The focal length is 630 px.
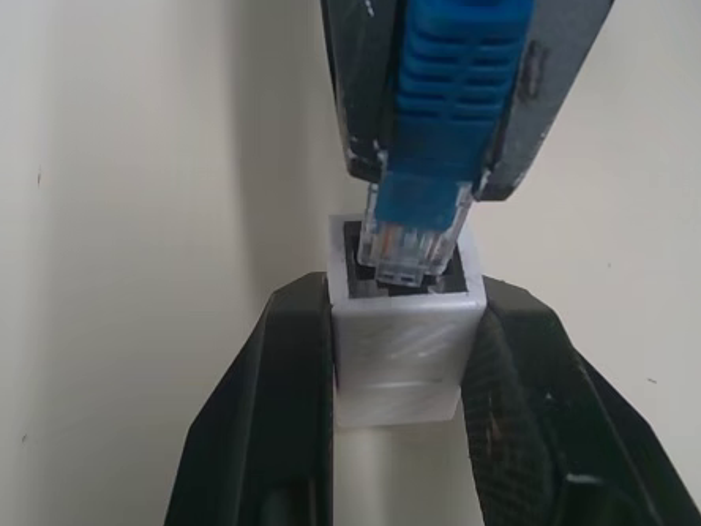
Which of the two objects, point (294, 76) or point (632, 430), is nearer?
point (632, 430)

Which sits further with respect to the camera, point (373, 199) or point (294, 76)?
point (294, 76)

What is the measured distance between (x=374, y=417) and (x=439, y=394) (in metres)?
0.012

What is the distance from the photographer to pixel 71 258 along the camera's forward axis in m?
0.119

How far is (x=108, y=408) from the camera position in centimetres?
11.1

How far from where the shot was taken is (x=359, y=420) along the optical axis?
0.102 m

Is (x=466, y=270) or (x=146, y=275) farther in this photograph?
(x=146, y=275)

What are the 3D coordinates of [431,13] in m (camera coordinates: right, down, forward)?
(0.007, -0.022, 0.054)

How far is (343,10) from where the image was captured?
0.202ft

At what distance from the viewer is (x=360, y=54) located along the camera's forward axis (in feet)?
0.202

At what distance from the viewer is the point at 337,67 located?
0.206 feet

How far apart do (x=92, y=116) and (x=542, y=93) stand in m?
0.098

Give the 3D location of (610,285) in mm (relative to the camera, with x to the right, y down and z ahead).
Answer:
(51, 4, 123)

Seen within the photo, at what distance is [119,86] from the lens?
0.428 ft

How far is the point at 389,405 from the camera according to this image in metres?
0.098

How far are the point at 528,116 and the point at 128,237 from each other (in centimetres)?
8.4

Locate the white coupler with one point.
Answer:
(404, 335)

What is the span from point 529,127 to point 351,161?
19 mm
